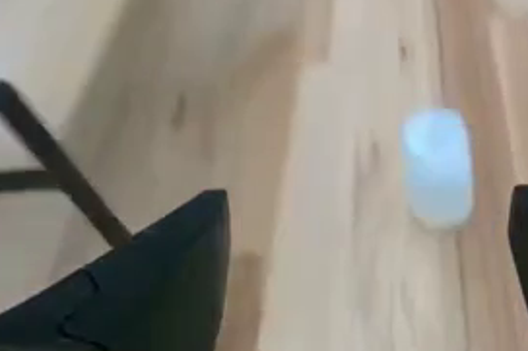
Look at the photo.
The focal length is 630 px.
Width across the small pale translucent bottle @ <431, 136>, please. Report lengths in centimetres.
3.0 cm

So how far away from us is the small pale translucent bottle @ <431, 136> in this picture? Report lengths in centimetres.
28.9 cm

